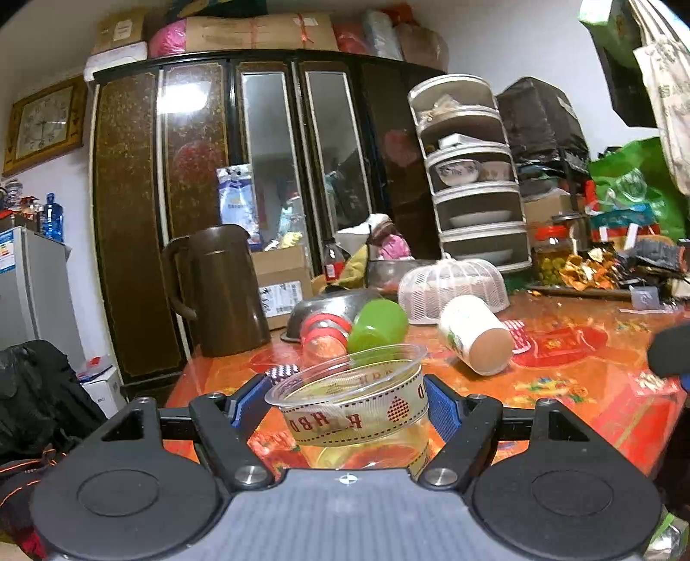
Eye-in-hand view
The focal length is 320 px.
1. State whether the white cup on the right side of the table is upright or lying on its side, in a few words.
Lying on its side
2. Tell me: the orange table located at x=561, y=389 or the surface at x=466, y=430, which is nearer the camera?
The surface at x=466, y=430.
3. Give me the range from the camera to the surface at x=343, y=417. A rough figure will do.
12 centimeters.
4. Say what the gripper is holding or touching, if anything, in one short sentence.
The gripper is holding a clear plastic cup with a cream patterned band around it.
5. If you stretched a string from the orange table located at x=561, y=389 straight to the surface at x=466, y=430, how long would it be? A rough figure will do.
23 centimeters.
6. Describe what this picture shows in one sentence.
A black and grey gripper holds a clear cup in front of a cluttered orange table, with a tall dark cabinet and a white tiered shelf unit behind it.
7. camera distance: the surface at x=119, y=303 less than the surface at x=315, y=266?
Yes.
